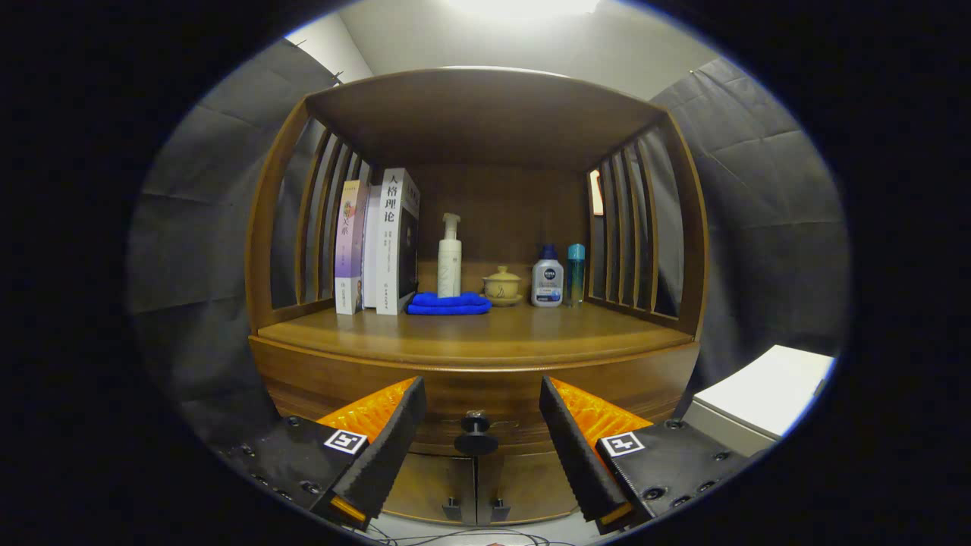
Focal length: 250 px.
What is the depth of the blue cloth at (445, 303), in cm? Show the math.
Actual size ≈ 12.5 cm
Edges: (409, 304), (490, 303)
Size in pixels = √((490 − 409)² + (304 − 303)²) = 81 px
Distance = focal length × actual size ÷ size in pixels = 250 × 12.5 ÷ 81 = 38.6 cm
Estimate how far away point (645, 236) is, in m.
0.34
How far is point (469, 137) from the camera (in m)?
0.38
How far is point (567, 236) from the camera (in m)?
0.54
